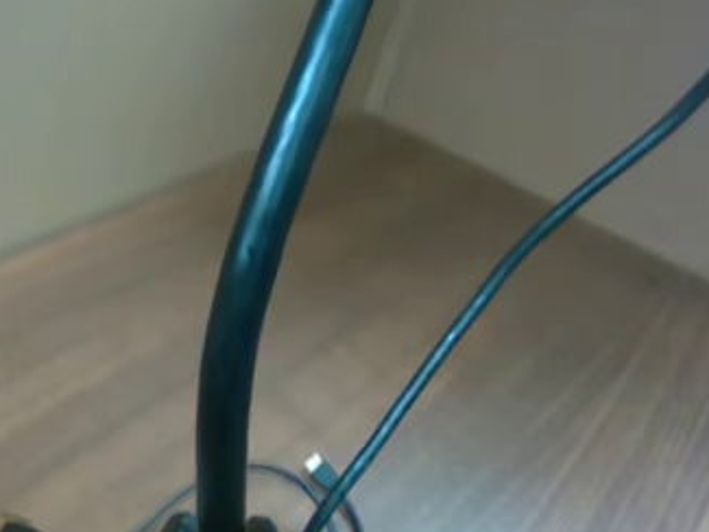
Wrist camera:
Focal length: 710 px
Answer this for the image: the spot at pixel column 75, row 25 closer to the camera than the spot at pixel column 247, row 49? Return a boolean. true
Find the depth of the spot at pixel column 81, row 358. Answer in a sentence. By my estimate, the spot at pixel column 81, row 358 is 570 mm from the camera.
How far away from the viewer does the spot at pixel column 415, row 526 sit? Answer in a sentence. The scene depth at the spot at pixel column 415, row 526 is 539 mm.
